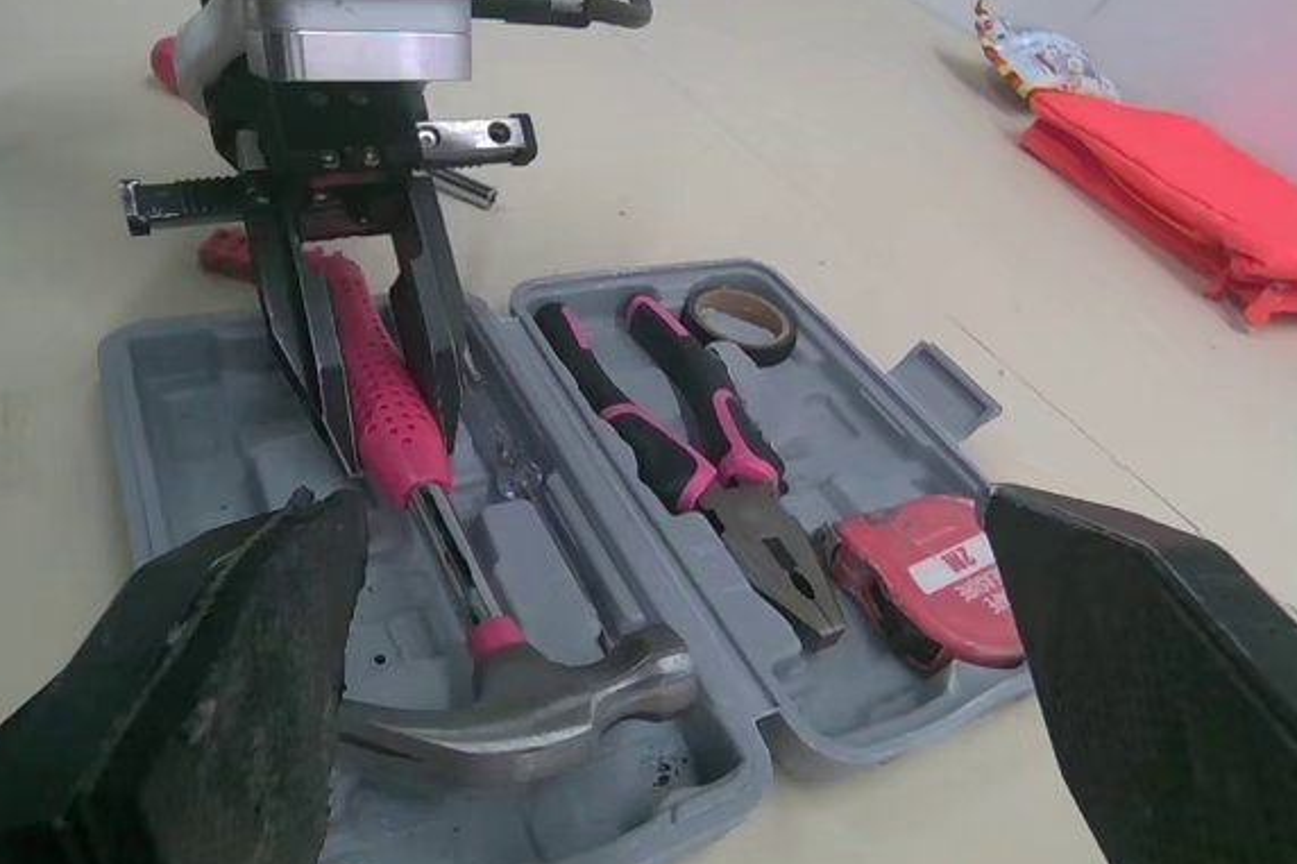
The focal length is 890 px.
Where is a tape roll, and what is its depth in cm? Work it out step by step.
Pixel: (719, 314)
Endpoints: (688, 301), (793, 343)
Size in the image = √((793 − 688)² + (343 − 301)²) = 113 px
Physical size ≈ 4.3 cm
Depth = focal length × physical size / size in the image = 890 × 4.3 / 113 = 33.9 cm
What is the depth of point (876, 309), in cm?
39.7
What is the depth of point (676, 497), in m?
0.257
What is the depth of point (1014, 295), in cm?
44.5
